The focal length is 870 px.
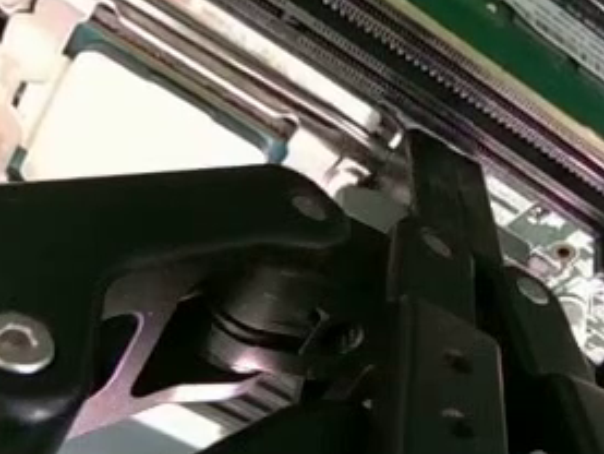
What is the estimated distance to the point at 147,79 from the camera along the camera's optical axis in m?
0.153

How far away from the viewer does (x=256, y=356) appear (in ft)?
0.370

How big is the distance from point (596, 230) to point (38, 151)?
0.354 ft

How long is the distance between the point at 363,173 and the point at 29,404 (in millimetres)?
95

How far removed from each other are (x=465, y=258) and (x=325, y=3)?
5.1 cm

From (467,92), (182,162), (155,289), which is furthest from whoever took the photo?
(182,162)

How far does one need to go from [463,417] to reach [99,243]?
0.041m

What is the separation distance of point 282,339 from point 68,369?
0.041m

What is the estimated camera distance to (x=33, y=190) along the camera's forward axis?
0.095 meters

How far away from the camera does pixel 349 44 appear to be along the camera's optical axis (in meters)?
0.141

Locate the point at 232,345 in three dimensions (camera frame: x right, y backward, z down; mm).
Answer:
(-9, -111, 15)

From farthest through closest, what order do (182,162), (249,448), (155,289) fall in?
(182,162) → (155,289) → (249,448)

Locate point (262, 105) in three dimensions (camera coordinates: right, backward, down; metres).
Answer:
(-0.007, -0.155, -0.022)

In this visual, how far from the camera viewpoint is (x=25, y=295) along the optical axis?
0.080 meters

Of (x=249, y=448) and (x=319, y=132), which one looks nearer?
(x=249, y=448)

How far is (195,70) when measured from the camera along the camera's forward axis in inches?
6.07

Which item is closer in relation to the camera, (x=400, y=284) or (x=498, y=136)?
(x=400, y=284)

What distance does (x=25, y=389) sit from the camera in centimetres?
7.1

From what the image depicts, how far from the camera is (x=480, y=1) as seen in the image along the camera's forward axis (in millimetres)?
110

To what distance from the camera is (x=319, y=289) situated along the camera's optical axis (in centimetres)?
11.0

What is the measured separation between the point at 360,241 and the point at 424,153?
3.2 centimetres

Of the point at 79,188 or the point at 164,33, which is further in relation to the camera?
the point at 164,33

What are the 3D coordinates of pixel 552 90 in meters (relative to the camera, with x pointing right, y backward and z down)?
(0.032, -0.108, -0.017)
